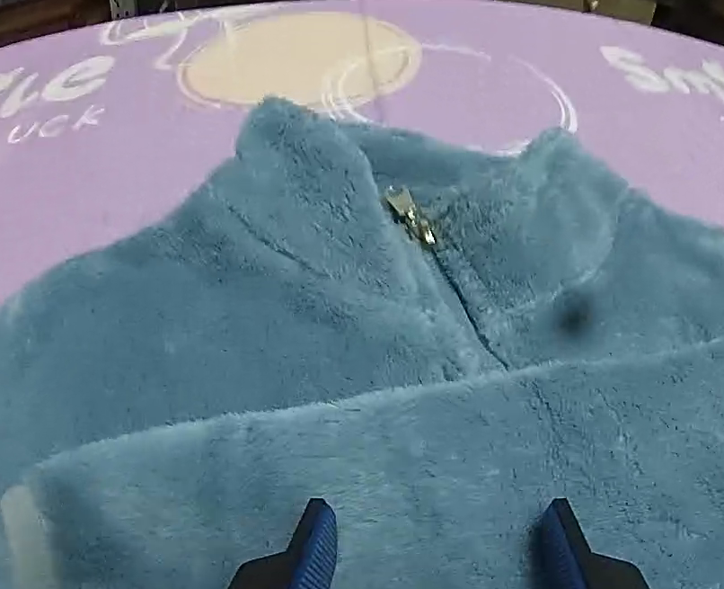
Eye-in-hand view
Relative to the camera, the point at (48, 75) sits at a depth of 34 cm.
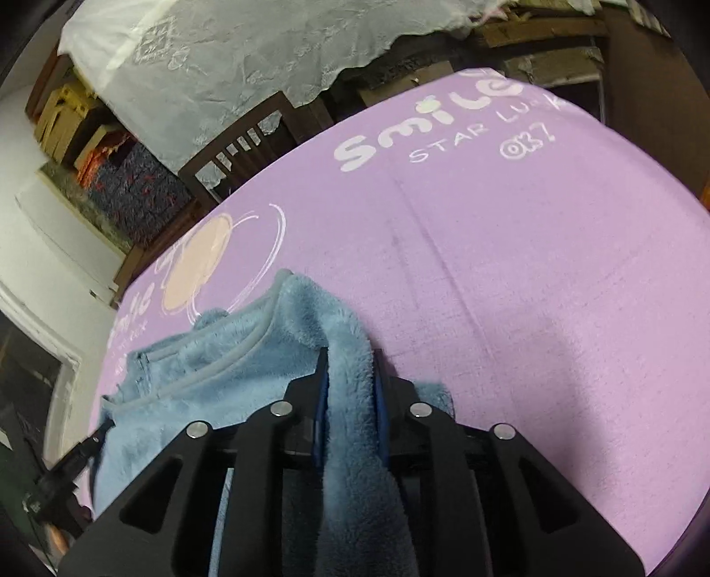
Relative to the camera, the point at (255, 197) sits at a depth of 33 cm.
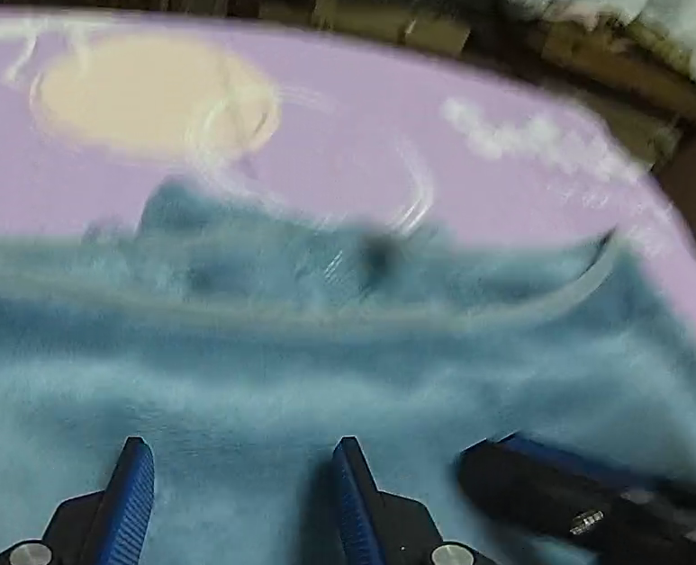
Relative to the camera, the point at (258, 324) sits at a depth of 16 cm.
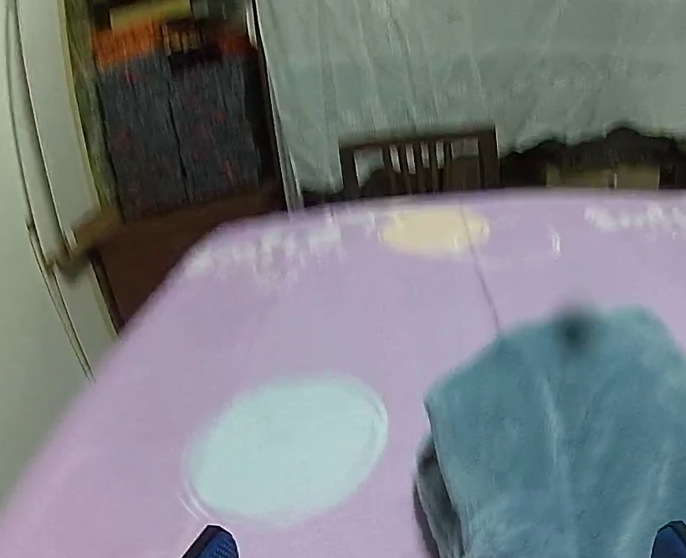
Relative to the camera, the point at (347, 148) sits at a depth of 110 cm.
